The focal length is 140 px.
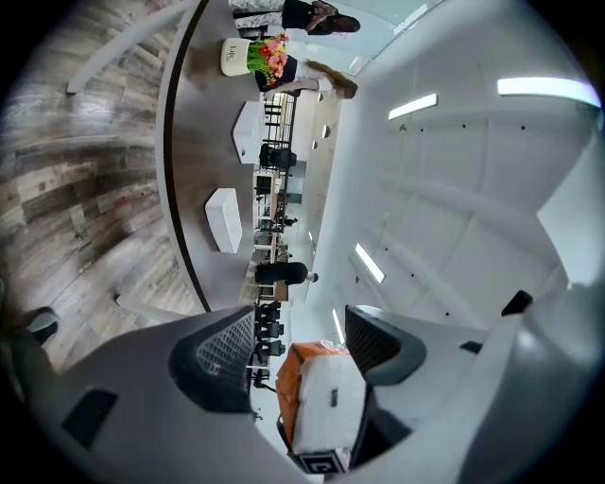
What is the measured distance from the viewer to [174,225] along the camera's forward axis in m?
0.264

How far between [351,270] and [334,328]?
2405 millimetres

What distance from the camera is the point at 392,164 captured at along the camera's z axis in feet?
9.859

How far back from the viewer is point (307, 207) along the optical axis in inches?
234.10

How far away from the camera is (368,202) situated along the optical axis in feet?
12.877

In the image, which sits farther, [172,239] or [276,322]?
[276,322]

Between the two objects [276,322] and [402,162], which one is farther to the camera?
[276,322]

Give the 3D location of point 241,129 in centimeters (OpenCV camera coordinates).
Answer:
(-24.1, -43.5, 46.2)

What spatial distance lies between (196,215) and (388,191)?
13.175 feet

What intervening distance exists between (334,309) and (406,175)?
4.538 m

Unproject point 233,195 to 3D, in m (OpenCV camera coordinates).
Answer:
(-0.233, -0.149, 0.444)

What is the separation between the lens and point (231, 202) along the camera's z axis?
0.432 m

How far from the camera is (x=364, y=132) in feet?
10.057

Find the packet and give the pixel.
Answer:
(326, 406)

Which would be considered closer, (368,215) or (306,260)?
(368,215)

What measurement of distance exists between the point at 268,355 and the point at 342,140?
19.505ft

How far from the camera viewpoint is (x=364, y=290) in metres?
3.827

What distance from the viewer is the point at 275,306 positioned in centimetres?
446.4
